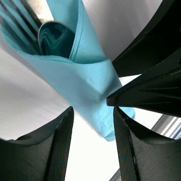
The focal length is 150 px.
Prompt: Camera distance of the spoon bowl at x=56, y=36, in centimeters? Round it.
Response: I'd say 13 centimeters.

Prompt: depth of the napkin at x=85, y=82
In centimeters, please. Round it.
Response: The camera is 13 centimeters from the napkin at x=85, y=82.

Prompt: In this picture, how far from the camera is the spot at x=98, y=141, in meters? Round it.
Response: About 0.23 meters.

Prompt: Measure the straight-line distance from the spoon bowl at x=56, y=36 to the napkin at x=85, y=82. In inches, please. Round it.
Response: I'd say 2 inches.

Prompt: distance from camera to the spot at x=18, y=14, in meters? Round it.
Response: That's 0.12 meters.

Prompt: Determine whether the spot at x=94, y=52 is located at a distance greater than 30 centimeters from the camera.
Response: no

